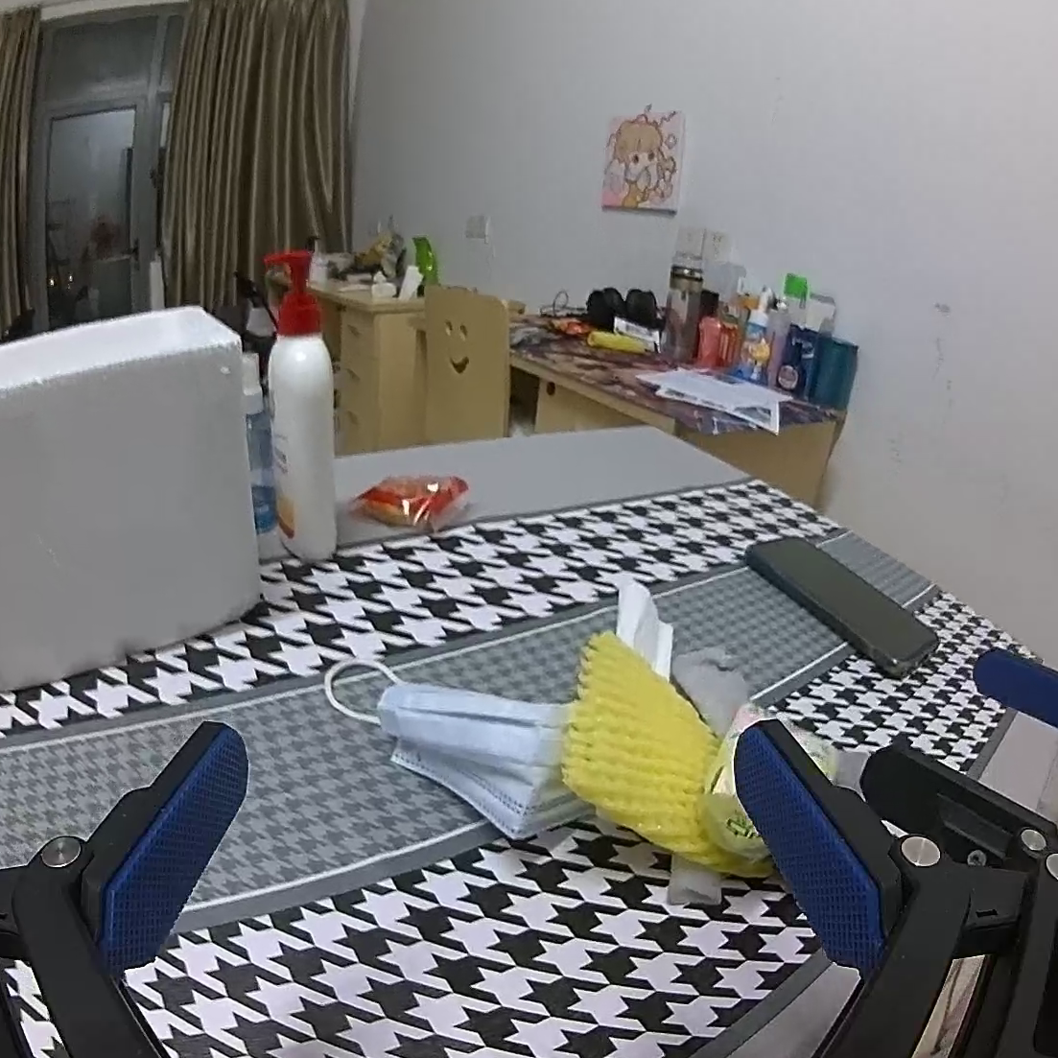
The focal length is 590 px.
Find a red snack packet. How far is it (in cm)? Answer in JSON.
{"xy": [417, 502], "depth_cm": 42.6}
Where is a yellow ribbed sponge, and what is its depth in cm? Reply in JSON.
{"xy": [636, 744], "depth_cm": 19.0}
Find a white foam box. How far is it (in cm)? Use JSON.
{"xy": [77, 467], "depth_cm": 21.7}
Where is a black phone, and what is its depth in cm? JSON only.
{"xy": [796, 566], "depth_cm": 40.5}
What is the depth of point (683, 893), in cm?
18.8
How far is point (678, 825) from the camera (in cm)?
18.0
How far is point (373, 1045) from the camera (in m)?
0.14
